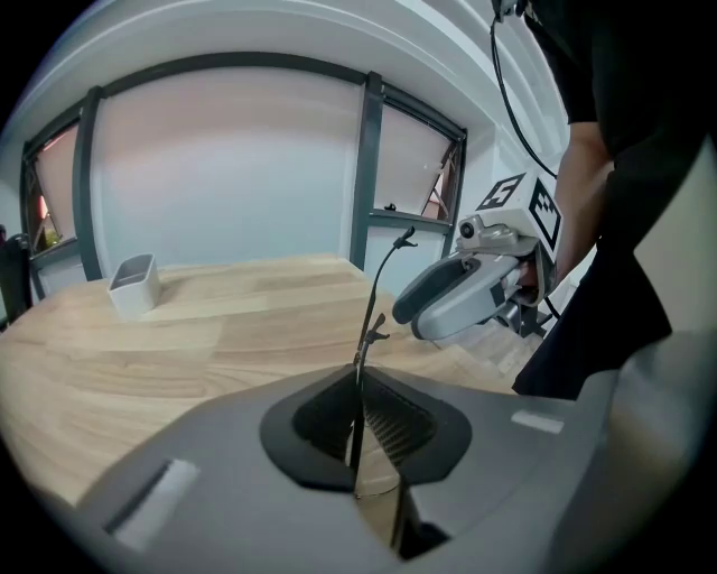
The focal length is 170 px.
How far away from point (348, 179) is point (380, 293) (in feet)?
2.83

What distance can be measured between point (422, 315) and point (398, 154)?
1377 mm

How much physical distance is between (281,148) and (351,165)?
1.343 ft

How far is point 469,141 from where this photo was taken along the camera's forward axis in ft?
3.35

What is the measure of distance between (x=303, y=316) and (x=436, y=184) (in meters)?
1.69

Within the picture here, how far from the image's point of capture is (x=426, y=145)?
108.1cm

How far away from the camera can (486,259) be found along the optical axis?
0.429ft

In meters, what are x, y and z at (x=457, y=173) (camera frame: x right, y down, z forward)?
(0.859, -0.957, 1.175)

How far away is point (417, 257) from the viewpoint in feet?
4.55

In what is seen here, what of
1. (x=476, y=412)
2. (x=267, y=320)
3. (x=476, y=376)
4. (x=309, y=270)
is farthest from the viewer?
(x=309, y=270)

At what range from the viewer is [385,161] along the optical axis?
1055mm

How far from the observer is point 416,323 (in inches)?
4.75

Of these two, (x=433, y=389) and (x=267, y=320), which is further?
(x=267, y=320)

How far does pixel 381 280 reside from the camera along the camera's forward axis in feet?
4.30

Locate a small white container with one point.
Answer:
(136,283)

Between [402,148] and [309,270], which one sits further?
[402,148]

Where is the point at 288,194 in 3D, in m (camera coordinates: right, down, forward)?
(-0.376, -0.488, 0.817)

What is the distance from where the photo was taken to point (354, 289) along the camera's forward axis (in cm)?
38.1
